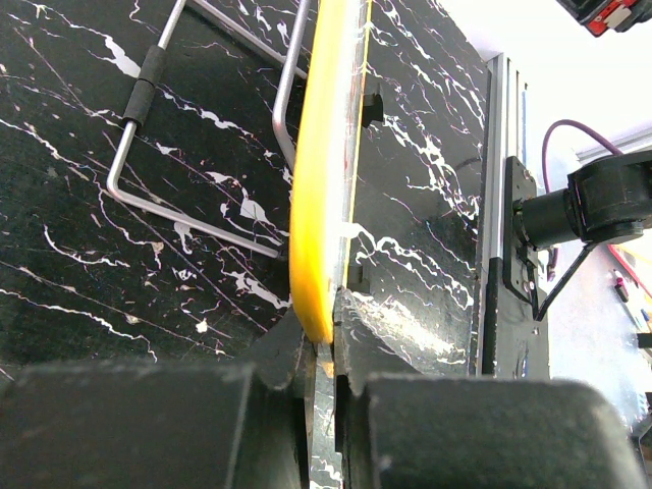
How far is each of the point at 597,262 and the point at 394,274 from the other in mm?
553

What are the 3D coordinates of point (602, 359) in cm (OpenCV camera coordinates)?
(42.4, 17.1, 60.4)

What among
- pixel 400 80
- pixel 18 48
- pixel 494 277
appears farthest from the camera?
pixel 494 277

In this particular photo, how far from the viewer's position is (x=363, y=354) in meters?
0.093

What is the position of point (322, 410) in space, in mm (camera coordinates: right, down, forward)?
(-3, 104, 254)

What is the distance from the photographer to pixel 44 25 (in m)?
0.199

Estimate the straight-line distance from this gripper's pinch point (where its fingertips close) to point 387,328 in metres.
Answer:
0.176

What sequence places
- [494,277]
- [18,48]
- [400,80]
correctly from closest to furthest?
[18,48] < [400,80] < [494,277]

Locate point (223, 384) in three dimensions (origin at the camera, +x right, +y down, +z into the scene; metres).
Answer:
(-0.011, 0.014, 0.040)

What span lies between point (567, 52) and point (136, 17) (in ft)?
2.170

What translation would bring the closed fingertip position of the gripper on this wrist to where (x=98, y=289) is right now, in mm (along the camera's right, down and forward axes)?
(-107, 1, 39)

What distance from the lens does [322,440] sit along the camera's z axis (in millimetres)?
250

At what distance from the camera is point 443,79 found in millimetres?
474

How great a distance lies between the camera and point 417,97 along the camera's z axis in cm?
42.4

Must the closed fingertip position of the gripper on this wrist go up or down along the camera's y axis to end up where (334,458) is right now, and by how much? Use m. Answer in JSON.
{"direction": "down", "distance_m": 0.116}

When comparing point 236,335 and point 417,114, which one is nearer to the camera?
point 236,335

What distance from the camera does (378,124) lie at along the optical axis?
36.7cm

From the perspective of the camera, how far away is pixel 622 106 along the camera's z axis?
28.24 inches

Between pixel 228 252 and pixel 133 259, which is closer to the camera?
pixel 133 259

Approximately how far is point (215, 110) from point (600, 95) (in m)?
0.738

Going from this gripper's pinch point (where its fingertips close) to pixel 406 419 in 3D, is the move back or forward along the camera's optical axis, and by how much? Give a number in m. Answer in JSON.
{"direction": "back", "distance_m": 0.108}

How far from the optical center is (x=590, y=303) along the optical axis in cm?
62.3

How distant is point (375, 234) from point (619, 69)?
619 millimetres

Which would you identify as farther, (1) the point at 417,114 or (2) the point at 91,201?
(1) the point at 417,114

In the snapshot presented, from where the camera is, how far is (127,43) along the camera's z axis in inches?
8.89

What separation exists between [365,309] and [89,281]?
0.603ft

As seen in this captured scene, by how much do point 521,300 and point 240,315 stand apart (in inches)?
14.16
